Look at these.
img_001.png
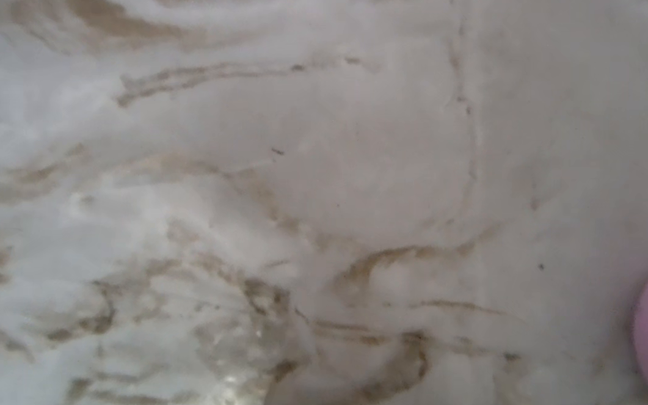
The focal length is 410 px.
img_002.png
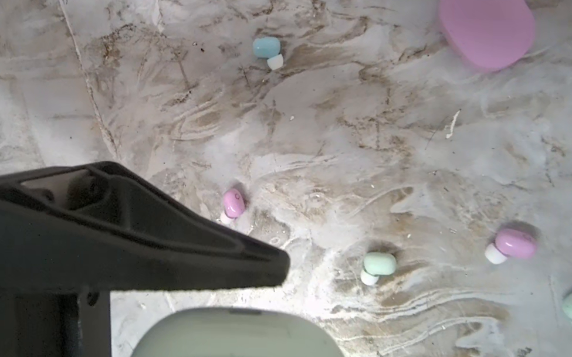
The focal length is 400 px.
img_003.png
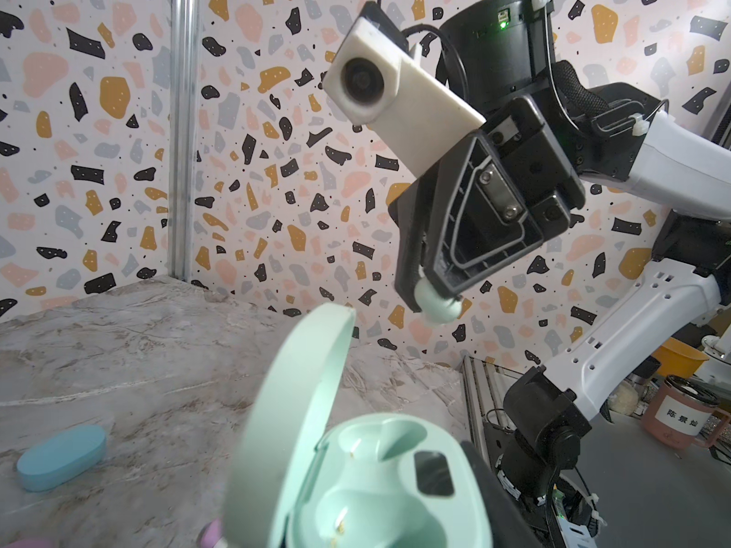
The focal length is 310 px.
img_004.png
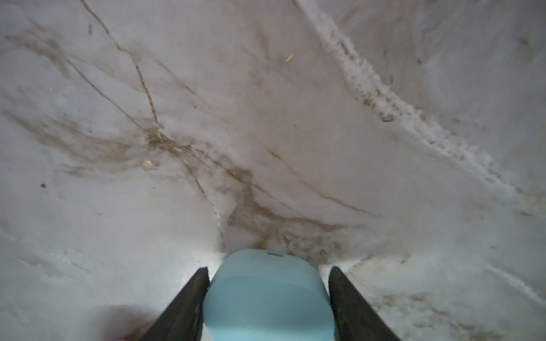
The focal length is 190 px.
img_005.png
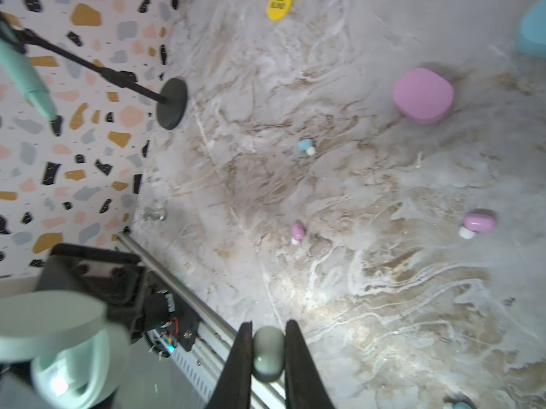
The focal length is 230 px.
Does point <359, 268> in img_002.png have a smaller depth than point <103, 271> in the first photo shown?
no
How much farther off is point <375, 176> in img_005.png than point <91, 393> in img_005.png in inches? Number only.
6.9
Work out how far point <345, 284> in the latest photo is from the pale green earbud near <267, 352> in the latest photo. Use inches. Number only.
9.1
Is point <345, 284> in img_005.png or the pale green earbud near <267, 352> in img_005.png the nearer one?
pale green earbud near <267, 352> in img_005.png
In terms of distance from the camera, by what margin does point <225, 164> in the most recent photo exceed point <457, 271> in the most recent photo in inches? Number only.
8.0
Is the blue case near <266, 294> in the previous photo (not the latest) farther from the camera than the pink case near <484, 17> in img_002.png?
no
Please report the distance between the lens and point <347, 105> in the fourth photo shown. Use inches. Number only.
3.5
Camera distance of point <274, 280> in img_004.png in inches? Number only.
3.2
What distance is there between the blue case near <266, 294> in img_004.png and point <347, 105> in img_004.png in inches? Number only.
3.4
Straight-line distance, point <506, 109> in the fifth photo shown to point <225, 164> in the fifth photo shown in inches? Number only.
15.0
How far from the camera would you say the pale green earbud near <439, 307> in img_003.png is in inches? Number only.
4.9
